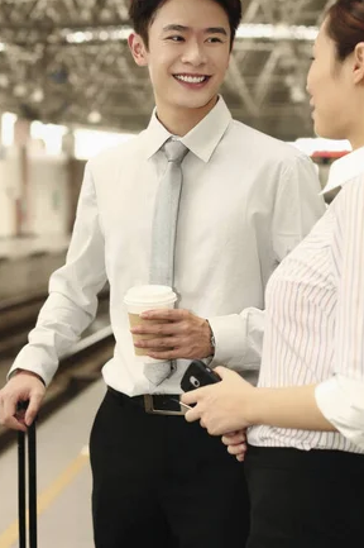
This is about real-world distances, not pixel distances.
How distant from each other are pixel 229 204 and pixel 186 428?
1.64 ft

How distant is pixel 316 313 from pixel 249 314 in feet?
1.77

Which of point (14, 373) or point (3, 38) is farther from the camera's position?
point (3, 38)

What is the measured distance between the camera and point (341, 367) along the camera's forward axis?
139 centimetres

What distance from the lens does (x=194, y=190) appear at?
2136 mm

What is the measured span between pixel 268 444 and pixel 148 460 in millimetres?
574

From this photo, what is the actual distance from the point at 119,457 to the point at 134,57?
96 cm

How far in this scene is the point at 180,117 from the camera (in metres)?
2.16

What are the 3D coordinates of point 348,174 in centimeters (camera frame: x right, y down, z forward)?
(27, -16, 151)

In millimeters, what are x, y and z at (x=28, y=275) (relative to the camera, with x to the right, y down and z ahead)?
(-3529, 29, 21466)

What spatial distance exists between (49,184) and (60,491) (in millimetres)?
33487

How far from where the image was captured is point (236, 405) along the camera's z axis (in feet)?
5.10

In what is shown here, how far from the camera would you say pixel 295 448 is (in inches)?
59.4

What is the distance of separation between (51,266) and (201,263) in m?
22.2

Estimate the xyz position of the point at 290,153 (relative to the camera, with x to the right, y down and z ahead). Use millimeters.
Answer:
(241, -268, 2102)

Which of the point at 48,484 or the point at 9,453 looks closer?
the point at 48,484

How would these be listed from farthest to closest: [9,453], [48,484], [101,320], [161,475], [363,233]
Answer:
[101,320]
[9,453]
[48,484]
[161,475]
[363,233]

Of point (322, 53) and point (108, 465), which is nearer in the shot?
point (322, 53)

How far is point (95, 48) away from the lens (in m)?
27.5

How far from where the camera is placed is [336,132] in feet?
5.20

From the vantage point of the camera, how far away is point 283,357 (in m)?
1.54

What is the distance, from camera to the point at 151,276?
2.09m

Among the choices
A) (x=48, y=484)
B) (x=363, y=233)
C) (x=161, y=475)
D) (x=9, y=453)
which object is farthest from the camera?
(x=9, y=453)
